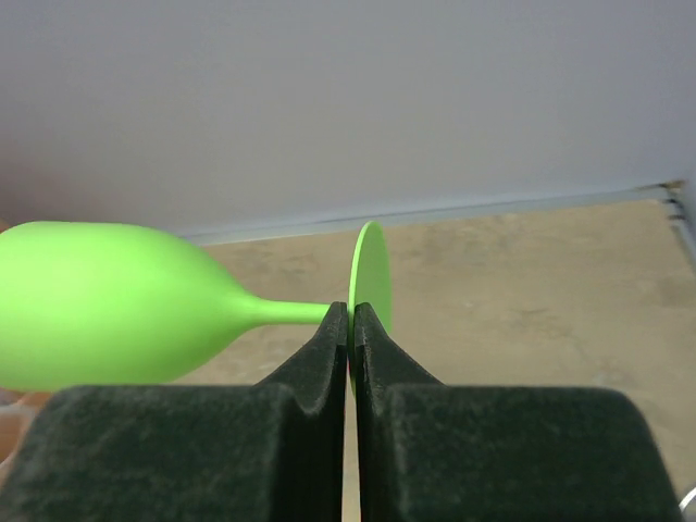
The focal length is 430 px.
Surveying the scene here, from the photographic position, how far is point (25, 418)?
39.4 centimetres

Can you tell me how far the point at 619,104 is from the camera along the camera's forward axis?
512mm

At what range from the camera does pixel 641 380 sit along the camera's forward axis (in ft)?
1.57

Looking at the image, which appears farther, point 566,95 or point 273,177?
point 273,177

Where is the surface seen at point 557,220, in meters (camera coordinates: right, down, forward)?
(0.289, -0.066, 0.606)

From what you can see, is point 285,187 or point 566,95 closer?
point 566,95

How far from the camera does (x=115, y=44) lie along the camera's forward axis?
448mm

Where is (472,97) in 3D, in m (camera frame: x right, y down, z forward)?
(0.139, -0.201, 0.504)

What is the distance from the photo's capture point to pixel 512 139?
0.56 m

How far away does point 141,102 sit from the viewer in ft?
1.67

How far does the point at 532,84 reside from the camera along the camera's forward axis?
48.9cm

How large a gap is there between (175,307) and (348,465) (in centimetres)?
10.4

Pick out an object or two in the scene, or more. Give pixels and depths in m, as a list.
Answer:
- bowl (98, 305): 0.158 m

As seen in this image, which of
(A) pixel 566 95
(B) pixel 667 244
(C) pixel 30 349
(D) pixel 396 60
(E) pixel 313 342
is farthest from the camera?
(B) pixel 667 244

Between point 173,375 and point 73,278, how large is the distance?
0.05 meters

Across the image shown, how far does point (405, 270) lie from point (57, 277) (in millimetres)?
483

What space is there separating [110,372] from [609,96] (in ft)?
1.89

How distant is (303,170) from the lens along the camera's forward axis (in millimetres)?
598
